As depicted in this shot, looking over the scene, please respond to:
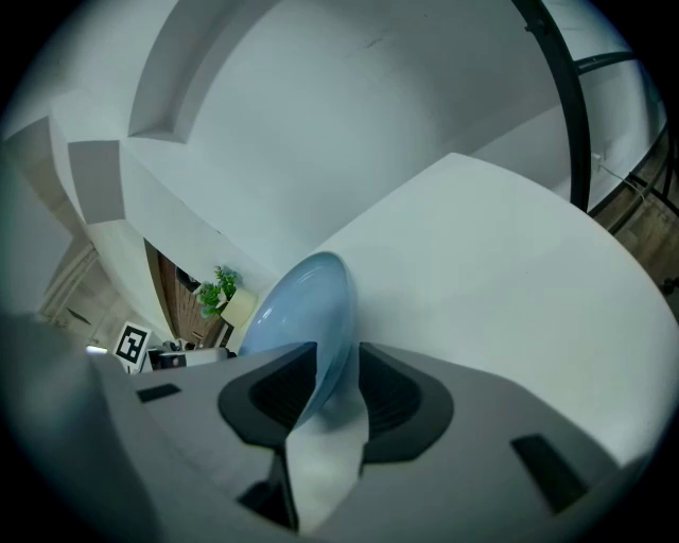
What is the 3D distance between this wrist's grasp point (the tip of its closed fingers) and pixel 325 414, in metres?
0.073

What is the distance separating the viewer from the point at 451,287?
0.351ft

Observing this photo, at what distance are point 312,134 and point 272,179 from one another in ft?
0.561

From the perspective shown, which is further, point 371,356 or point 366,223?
point 366,223

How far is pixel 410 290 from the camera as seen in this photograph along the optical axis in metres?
0.135

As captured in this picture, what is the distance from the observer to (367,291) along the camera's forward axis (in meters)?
0.172

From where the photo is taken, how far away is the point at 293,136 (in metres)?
0.358

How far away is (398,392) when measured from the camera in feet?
0.210

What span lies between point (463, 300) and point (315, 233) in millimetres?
441

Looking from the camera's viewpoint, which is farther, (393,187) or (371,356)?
(393,187)

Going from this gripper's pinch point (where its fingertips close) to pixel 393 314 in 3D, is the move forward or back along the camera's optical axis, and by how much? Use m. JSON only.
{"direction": "forward", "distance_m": 0.025}

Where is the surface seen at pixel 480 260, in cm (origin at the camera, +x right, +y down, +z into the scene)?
(10.8, -0.5, 10.0)

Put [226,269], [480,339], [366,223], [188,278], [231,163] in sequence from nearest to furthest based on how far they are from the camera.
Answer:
[480,339]
[366,223]
[231,163]
[226,269]
[188,278]

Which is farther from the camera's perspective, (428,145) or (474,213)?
(428,145)

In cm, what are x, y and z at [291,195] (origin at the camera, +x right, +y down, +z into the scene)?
(-14.1, -21.4, 44.6)

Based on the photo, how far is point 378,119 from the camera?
12.29 inches

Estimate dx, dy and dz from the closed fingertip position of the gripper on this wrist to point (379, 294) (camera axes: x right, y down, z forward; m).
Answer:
(0.048, -0.026, 0.051)

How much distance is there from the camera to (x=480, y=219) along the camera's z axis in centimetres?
11.8

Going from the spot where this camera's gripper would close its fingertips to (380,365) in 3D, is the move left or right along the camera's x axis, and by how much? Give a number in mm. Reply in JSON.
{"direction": "right", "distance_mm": 30}

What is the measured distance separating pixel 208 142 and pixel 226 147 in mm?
75

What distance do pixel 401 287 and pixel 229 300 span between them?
500 millimetres

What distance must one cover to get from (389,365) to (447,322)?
5.5 cm

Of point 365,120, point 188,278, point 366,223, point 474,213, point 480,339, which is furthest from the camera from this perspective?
point 188,278

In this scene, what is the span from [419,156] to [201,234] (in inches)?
25.97

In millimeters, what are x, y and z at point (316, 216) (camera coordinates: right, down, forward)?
(-69, -160, 493)

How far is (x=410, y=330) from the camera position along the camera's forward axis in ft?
0.367

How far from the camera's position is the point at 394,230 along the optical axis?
0.676ft
